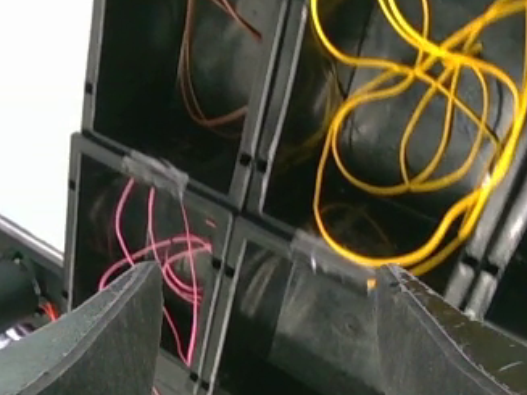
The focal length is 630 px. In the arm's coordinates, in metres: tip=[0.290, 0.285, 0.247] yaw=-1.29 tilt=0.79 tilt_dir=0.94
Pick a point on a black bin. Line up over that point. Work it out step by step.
Black bin: pixel (176, 84)
Going straight down, the gripper lands at: (490, 130)
Gap right in the image ≈ -0.208 m
Gap up in the image ≈ 0.013 m
Image right, in the arm's axes = (cos(yaw), sin(yaw)) = (cos(-1.29), sin(-1.29)) = (0.277, -0.961)
Image up, in the arm's axes = (-sin(yaw), cos(yaw)) = (0.961, 0.277)
Move = gap right · image right + gap up · image up = -0.208 · (0.277, -0.961) + 0.013 · (0.961, 0.277) = (-0.045, 0.203) m
Goal = tip + move = (0.290, 0.285) + (-0.045, 0.203) = (0.245, 0.488) m
Distance to move = √((-0.045)² + 0.203²) = 0.208 m
Already lined up (within 0.02 m)? 0.208 ≥ 0.02, so no
